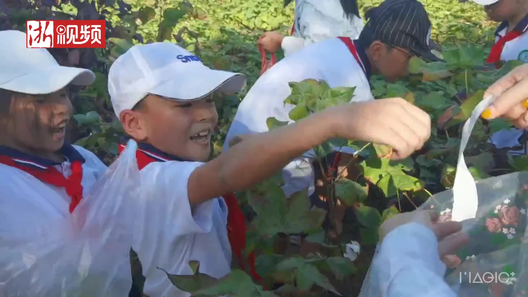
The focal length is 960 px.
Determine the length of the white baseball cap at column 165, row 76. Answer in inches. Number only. 9
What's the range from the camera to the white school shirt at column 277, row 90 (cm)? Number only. 214
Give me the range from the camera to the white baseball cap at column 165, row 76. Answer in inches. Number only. 66
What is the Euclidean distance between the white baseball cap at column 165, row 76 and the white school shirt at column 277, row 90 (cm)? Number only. 50
